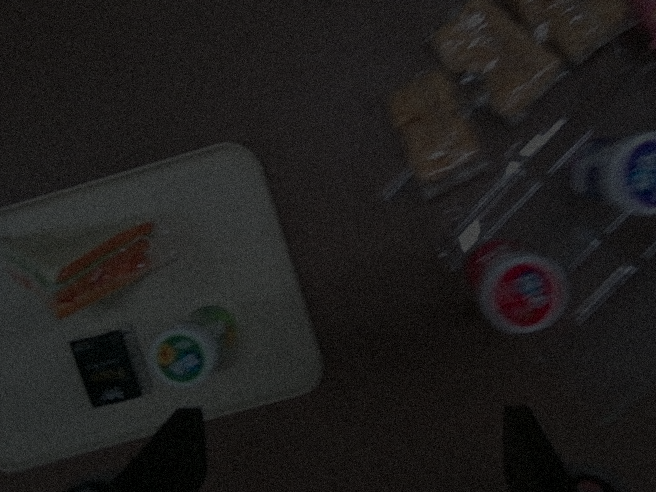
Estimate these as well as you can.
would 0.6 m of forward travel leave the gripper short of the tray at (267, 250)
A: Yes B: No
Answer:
B
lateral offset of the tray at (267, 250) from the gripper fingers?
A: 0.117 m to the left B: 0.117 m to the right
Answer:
A
